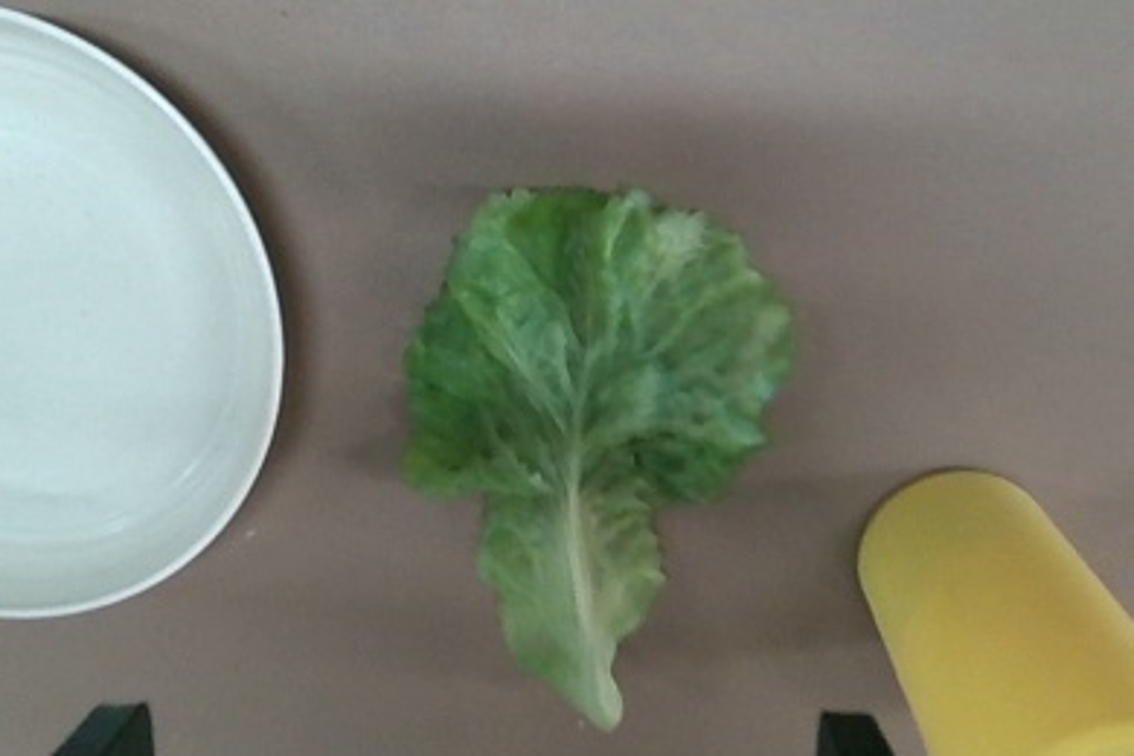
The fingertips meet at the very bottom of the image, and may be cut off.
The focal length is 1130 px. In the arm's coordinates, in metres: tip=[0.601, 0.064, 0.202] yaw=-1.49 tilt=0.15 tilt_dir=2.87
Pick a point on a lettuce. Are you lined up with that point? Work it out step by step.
Lettuce: at (600, 353)
Spot straight below the gripper: (561, 368)
Offset right in the picture: about 0.012 m
Offset up in the picture: about 0.005 m
Picture right, in the arm's axes = (cos(yaw), sin(yaw)) = (cos(-1.49), sin(-1.49)) = (0.081, -0.997)
Picture up, in the arm's axes = (-sin(yaw), cos(yaw)) = (0.997, 0.081)
Move = offset right * picture right + offset up * picture up = 0.012 * (0.081, -0.997) + 0.005 * (0.997, 0.081) = (0.006, -0.012) m
Goal = tip + move = (0.601, 0.064) + (0.006, -0.012) = (0.607, 0.052) m
Distance to move = sqrt(0.006^2 + (-0.012)^2) = 0.013 m
Lined up (within 0.02 m)? 0.013 < 0.02, so yes
